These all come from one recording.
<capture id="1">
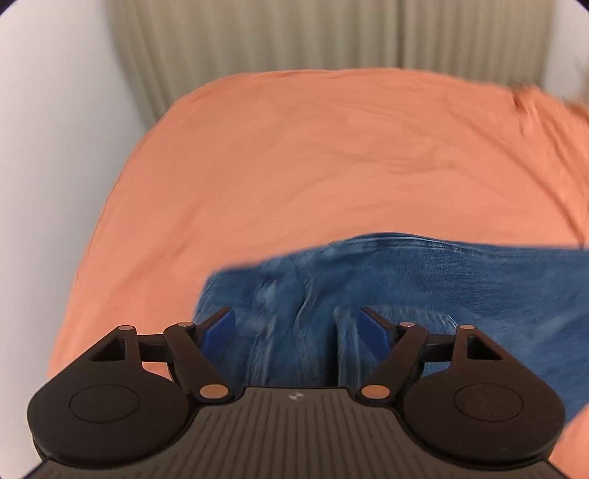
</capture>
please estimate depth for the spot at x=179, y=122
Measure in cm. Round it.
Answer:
Looking through the camera, the spot at x=179, y=122 is about 47 cm away.
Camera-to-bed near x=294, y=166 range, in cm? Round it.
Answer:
Seen from the camera, the bed near x=294, y=166 lies at a depth of 38 cm.
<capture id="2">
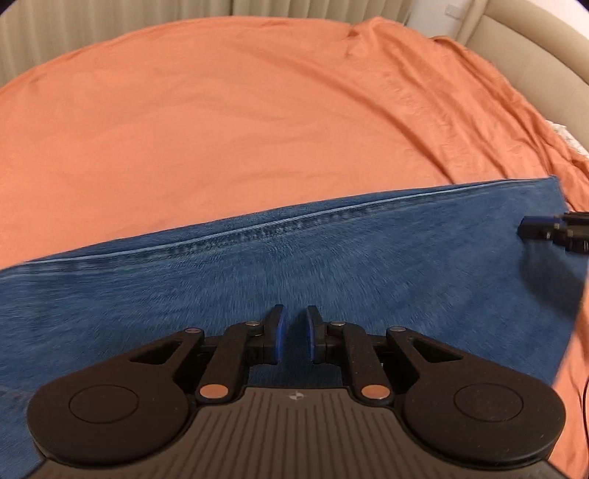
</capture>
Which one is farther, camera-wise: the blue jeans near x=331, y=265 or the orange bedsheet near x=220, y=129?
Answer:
Comparing how far the blue jeans near x=331, y=265 and the orange bedsheet near x=220, y=129 are from the camera, the farther is the orange bedsheet.
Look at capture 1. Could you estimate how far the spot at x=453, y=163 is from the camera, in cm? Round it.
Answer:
Relative to the camera, the spot at x=453, y=163 sits at a depth of 39 cm.
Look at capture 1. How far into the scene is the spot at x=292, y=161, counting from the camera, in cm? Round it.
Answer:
The estimated depth of the spot at x=292, y=161 from the camera is 38 cm.
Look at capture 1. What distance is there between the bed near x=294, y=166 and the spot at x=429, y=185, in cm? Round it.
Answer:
The straight-line distance between the bed near x=294, y=166 and the spot at x=429, y=185 is 20 cm.
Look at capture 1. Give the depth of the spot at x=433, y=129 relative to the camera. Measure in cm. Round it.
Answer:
The range from the camera to the spot at x=433, y=129 is 45 cm.
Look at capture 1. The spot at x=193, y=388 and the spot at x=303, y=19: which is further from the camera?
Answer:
Between the spot at x=193, y=388 and the spot at x=303, y=19, the more distant from the lens is the spot at x=303, y=19.
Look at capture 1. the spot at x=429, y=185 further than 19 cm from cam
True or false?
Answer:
True.
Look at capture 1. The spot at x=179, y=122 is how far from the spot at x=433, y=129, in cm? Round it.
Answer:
The direct distance between the spot at x=433, y=129 and the spot at x=179, y=122 works out to 50 cm.
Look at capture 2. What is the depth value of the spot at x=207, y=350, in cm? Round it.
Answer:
From where the picture was taken, the spot at x=207, y=350 is about 9 cm away.
